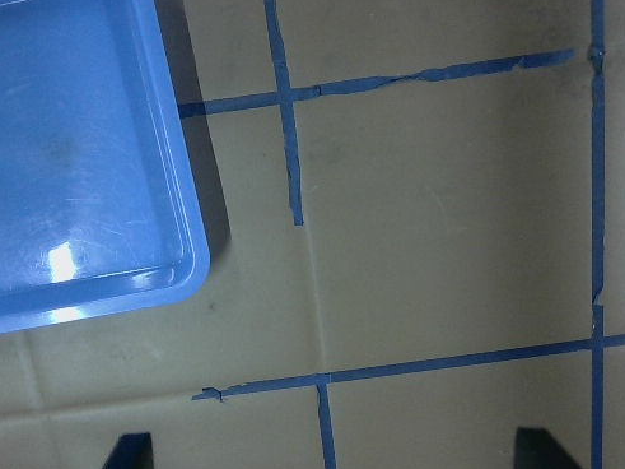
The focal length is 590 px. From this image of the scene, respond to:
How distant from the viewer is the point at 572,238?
0.49 metres

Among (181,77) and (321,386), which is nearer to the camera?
(181,77)

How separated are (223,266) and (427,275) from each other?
16.8 cm

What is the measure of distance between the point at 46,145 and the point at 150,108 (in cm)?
8.9

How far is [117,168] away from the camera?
0.46 m

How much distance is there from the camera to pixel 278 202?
18.55 inches

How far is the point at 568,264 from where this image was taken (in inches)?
19.48

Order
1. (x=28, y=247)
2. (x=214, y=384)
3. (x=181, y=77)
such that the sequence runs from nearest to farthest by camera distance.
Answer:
(x=181, y=77) < (x=28, y=247) < (x=214, y=384)

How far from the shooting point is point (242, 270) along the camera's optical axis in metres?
0.48

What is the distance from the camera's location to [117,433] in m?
0.52

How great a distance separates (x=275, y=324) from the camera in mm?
498

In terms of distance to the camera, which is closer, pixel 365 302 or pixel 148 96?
pixel 148 96

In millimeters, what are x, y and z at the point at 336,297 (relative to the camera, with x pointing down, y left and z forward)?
(52, -20, 494)

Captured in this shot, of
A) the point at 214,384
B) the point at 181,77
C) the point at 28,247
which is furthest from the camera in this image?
the point at 214,384

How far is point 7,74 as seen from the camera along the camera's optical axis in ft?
1.44

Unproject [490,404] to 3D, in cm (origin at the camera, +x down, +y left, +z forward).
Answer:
(14.8, -15.5, 52.6)

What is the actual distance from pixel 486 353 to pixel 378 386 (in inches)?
3.79

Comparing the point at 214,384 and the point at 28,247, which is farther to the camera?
the point at 214,384

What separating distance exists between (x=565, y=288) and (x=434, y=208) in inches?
5.19

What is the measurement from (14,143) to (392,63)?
298mm

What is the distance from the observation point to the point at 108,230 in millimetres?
472

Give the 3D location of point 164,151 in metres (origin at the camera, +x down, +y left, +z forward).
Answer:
(-0.064, 0.114, 0.451)

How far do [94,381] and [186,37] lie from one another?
0.981 ft
